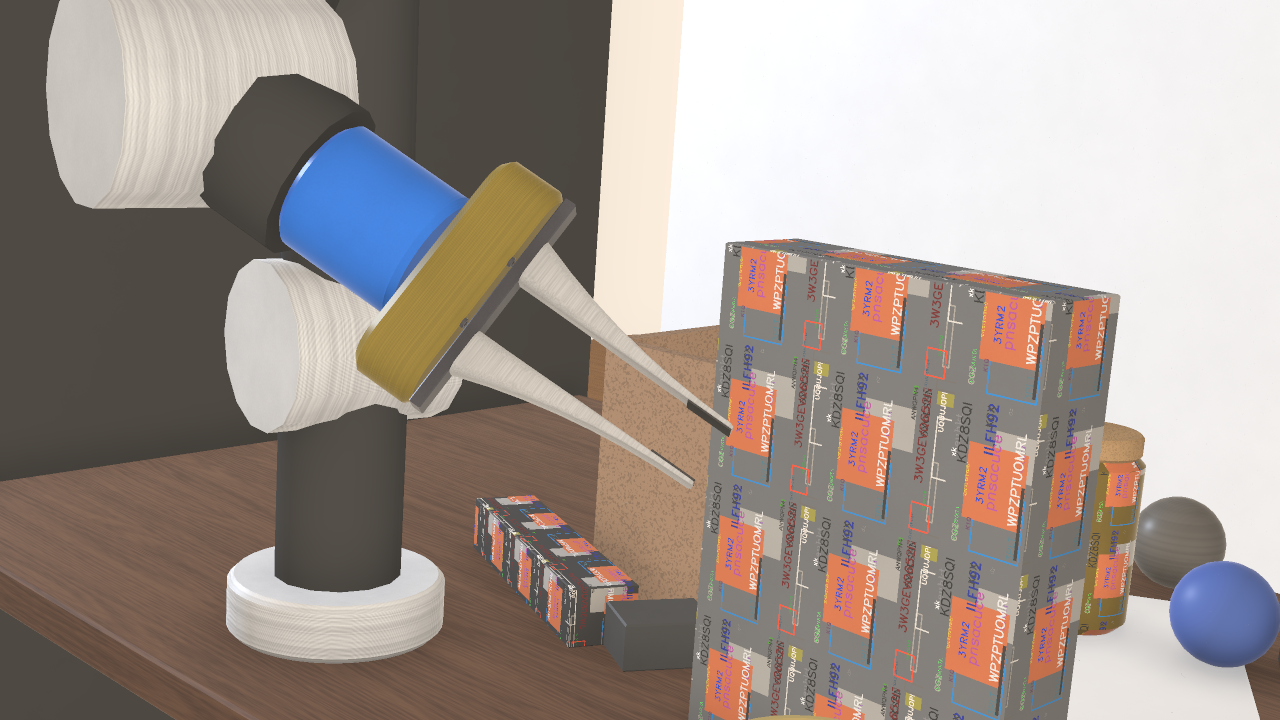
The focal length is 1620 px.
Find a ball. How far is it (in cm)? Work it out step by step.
Pixel: (1224, 614)
Edge pixels: (1224, 561), (1224, 666)
Span in pixels = 666 - 561 = 105 px
Real span: about 6.5 cm
Depth = focal length * real span / span in pixels = 1620 * 6.5 / 105 = 100.3 cm
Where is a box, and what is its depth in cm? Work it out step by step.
Pixel: (550, 566)
Edge pixels: (519, 595), (574, 531)
Span in pixels = sqrt((574 - 519)^2 + (595 - 531)^2) = 84 px
Real span: about 5.7 cm
Depth = focal length * real span / span in pixels = 1620 * 5.7 / 84 = 109.9 cm
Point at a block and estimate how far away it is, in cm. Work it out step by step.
Pixel: (651, 633)
Edge pixels: (649, 600), (651, 669)
Span in pixels = sqrt((651 - 649)^2 + (669 - 600)^2) = 69 px
Real span: about 4.3 cm
Depth = focal length * real span / span in pixels = 1620 * 4.3 / 69 = 101.0 cm
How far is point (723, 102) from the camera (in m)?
1.693
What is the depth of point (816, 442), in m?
0.802
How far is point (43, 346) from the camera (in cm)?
124.7
